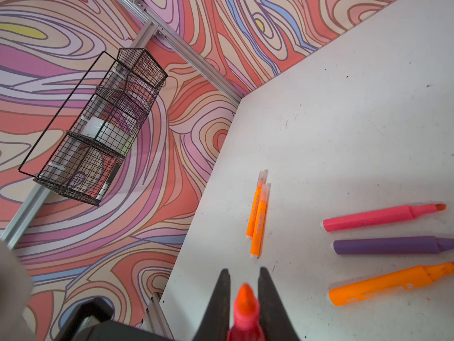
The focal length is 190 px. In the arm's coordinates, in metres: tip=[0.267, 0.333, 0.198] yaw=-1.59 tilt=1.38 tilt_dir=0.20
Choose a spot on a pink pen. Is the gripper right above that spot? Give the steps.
Pink pen: pixel (245, 307)
Going straight down, the gripper lands at: (385, 326)
Error right in the image ≈ 0.011 m (measured in the arm's xy plane; from this camera angle, the point appears left of the landing spot)
Error up in the image ≈ -0.014 m (measured in the arm's xy plane; from this camera angle, the point appears above the landing spot)
Image right, in the arm's axes = (cos(yaw), sin(yaw)) = (cos(-1.59), sin(-1.59)) = (-0.019, -1.000)
Image up, in the arm's axes = (-sin(yaw), cos(yaw)) = (1.000, -0.019)
Move = error right · image right + error up · image up = 0.011 · (-0.019, -1.000) + (-0.014) · (1.000, -0.019) = (-0.014, -0.011) m
Target = tip + move = (0.267, 0.333) + (-0.014, -0.011) = (0.253, 0.322) m
Length of the move = √((-0.014)² + (-0.011)²) = 0.018 m
Lined up (within 0.02 m)? 0.018 < 0.02, so yes
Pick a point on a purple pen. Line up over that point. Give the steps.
Purple pen: pixel (407, 245)
Going straight down, the gripper lands at: (385, 326)
Error right in the image ≈ 0.053 m
Error up in the image ≈ 0.051 m
Image right, in the arm's axes = (cos(yaw), sin(yaw)) = (cos(-1.59), sin(-1.59)) = (-0.019, -1.000)
Image up, in the arm's axes = (-sin(yaw), cos(yaw)) = (1.000, -0.019)
Move = error right · image right + error up · image up = 0.053 · (-0.019, -1.000) + 0.051 · (1.000, -0.019) = (0.050, -0.054) m
Target = tip + move = (0.267, 0.333) + (0.050, -0.054) = (0.317, 0.279) m
Length of the move = √(0.050² + (-0.054)²) = 0.074 m
Already lined up (within 0.02 m)? 0.074 ≥ 0.02, so no
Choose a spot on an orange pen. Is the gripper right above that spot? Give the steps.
Orange pen: pixel (393, 283)
Going straight down, the gripper lands at: (385, 326)
Error right in the image ≈ 0.026 m
Error up in the image ≈ 0.027 m
Image right, in the arm's axes = (cos(yaw), sin(yaw)) = (cos(-1.59), sin(-1.59)) = (-0.019, -1.000)
Image up, in the arm's axes = (-sin(yaw), cos(yaw)) = (1.000, -0.019)
Move = error right · image right + error up · image up = 0.026 · (-0.019, -1.000) + 0.027 · (1.000, -0.019) = (0.027, -0.027) m
Target = tip + move = (0.267, 0.333) + (0.027, -0.027) = (0.294, 0.306) m
Length of the move = √(0.027² + (-0.027)²) = 0.038 m
Lined up (within 0.02 m)? 0.038 ≥ 0.02, so no
